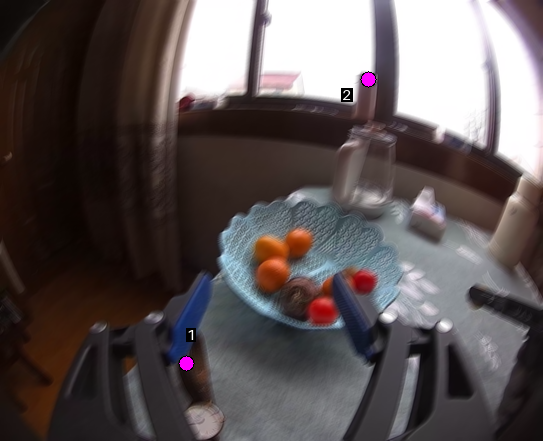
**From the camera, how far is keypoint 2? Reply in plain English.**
The depth is 49.6 cm.

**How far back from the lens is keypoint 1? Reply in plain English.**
It's 12.5 cm away.

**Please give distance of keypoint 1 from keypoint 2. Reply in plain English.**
The distance is about 77.5 cm.

